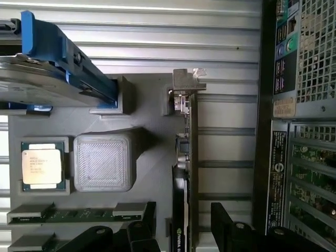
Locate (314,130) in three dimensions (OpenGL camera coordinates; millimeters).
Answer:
(135, -2, -188)

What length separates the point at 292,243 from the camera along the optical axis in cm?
8.4

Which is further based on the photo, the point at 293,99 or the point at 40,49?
the point at 293,99

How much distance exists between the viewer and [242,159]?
9.50 inches

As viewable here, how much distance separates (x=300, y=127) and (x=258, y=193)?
8.4 cm

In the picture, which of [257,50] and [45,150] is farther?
[257,50]

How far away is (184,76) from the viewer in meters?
0.115

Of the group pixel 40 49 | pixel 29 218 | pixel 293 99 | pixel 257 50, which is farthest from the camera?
pixel 257 50

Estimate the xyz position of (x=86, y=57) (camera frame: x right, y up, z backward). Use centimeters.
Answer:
(-4.9, 4.3, -12.4)

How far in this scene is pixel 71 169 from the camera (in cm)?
23.1

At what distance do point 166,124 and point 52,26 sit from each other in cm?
16.3

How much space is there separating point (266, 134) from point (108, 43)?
206 millimetres

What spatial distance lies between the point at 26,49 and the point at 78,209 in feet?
0.667

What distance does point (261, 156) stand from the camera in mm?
227

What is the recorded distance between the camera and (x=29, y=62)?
0.292ft

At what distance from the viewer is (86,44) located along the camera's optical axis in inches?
9.29

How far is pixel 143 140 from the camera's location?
0.232 meters

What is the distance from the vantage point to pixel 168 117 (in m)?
0.234

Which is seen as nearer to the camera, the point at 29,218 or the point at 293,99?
the point at 293,99

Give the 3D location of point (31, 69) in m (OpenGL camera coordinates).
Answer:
(-0.063, 0.027, -0.094)

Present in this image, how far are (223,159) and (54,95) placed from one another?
0.606ft

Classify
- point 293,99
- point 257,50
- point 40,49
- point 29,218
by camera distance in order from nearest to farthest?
point 40,49
point 293,99
point 29,218
point 257,50

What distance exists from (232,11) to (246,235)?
0.776 feet
